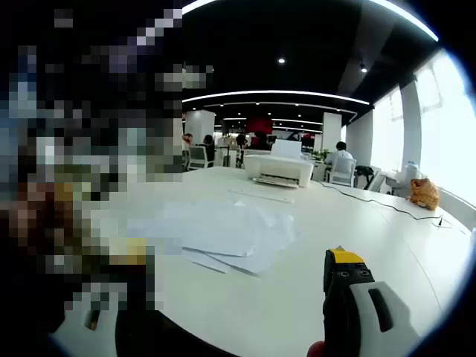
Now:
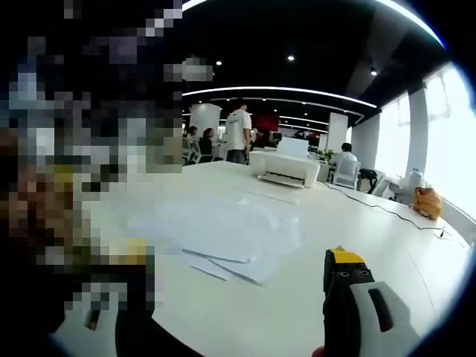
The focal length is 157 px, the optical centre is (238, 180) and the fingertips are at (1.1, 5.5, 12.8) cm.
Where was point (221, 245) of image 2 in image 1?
[219, 242]
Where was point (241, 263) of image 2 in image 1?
[238, 257]
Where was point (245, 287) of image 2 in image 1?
[243, 279]
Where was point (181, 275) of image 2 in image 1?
[182, 270]
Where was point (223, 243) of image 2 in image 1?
[221, 240]
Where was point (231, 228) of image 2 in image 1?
[228, 227]
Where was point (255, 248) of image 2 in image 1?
[252, 244]
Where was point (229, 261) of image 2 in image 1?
[227, 255]
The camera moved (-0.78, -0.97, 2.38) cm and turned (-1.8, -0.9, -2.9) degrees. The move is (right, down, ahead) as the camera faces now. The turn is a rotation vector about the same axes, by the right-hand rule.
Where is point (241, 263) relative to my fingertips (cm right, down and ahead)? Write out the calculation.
Same point in image 1: (238, 257)
Lens distortion: too large to triangulate
Estimated depth ~ 25.5 cm
Right of the camera ~ 0.5 cm
Down from the camera ~ 15.0 cm
Offset = (right, down, depth) - fingertips = (0.5, 15.0, 25.5) - (1.1, 5.5, 12.8) = (-0.6, 9.5, 12.7) cm
Would closing now pinch that exact spot? no
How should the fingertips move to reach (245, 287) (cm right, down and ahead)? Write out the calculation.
Same point in image 1: (243, 279)
Lens distortion: too large to triangulate
Estimated depth ~ 20.3 cm
Right of the camera ~ 1.1 cm
Down from the camera ~ 16.7 cm
Offset = (right, down, depth) - fingertips = (1.1, 16.7, 20.3) - (1.1, 5.5, 12.8) = (0.0, 11.2, 7.5) cm
Would closing now pinch that exact spot? no
